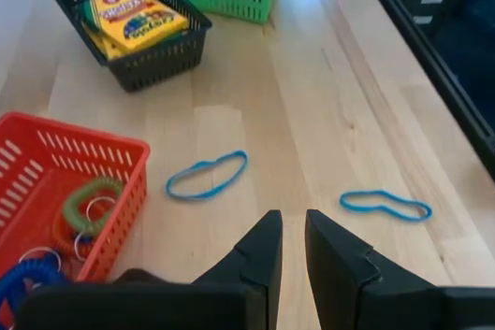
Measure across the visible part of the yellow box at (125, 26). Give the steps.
Physical size ≈ 9.5 cm
Edge pixels: (91, 26), (187, 26)
Apparent size = 187 − 91 = 96 px
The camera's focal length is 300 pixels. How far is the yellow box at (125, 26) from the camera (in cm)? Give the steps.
Distance = focal length × physical size / apparent size = 300 × 9.5 / 96 = 29.7 cm
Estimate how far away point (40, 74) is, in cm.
31.7
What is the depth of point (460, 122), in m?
0.333
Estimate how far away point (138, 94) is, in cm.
31.2
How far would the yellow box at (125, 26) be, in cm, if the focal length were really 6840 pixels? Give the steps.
Distance = focal length × physical size / apparent size = 6840 × 9.5 / 96 = 676.9 cm
